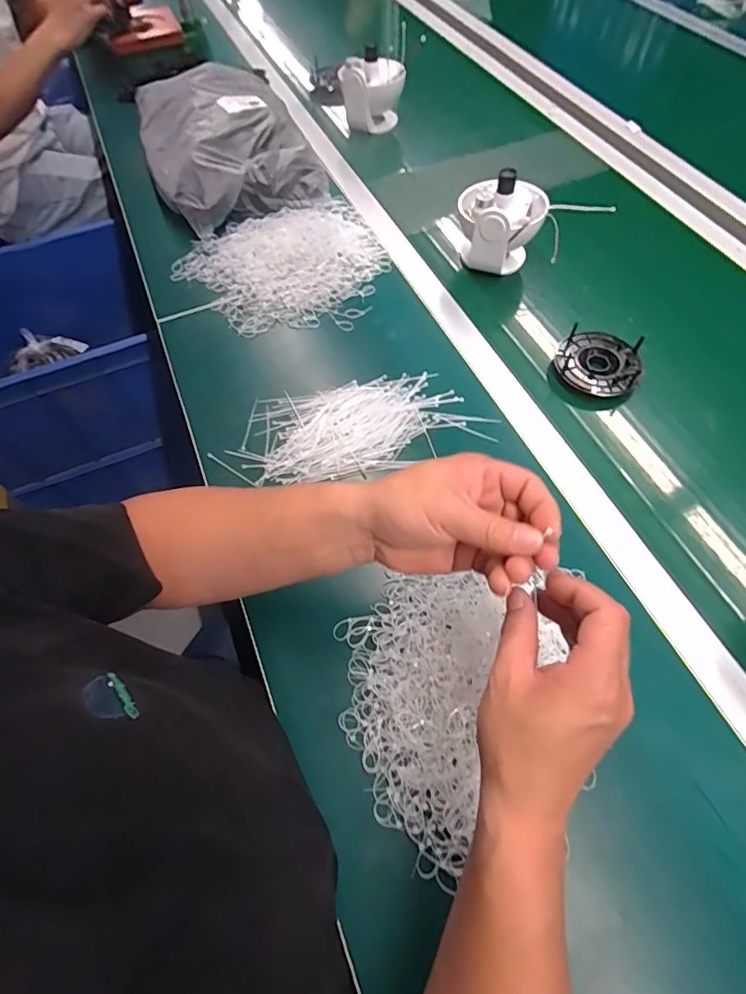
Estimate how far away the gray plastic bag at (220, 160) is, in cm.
78.7
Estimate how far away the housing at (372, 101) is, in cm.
88.2
